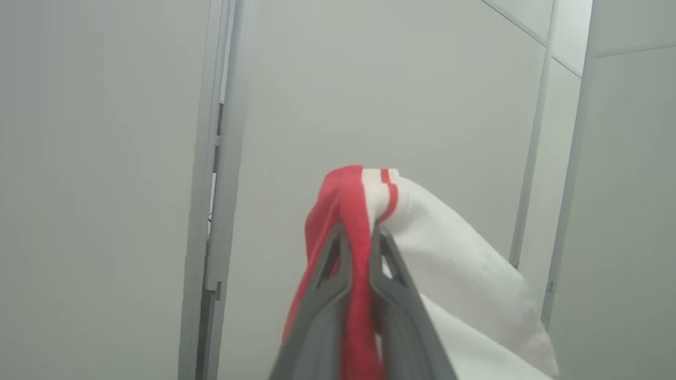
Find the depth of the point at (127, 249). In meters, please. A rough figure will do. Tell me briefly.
From where the picture was taken, the point at (127, 249) is about 0.53 m away.
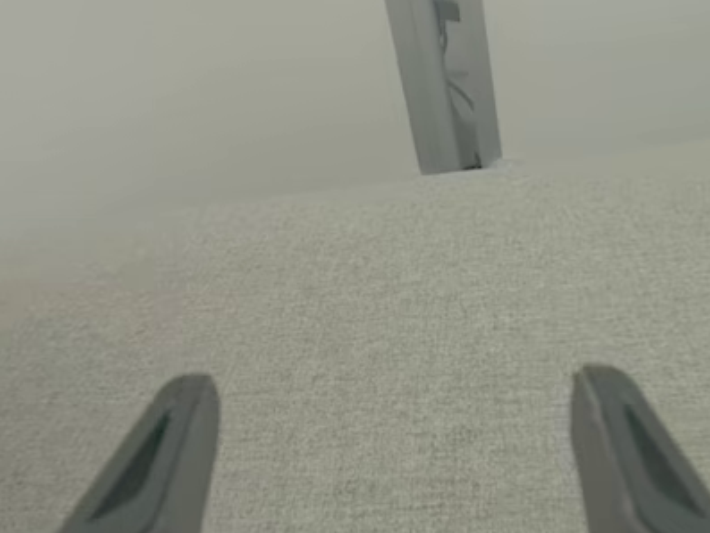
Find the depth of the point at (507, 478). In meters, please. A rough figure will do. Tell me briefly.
From where the picture was taken, the point at (507, 478) is about 0.22 m away.
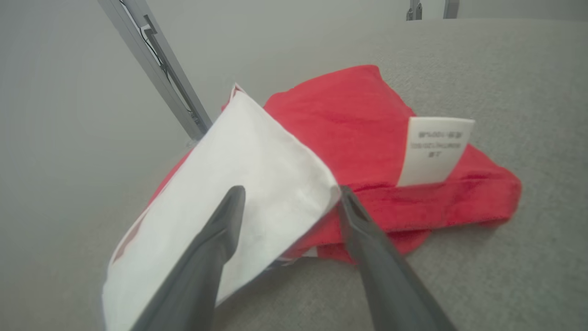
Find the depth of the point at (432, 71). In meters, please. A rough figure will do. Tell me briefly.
From where the picture was taken, the point at (432, 71) is about 0.28 m away.
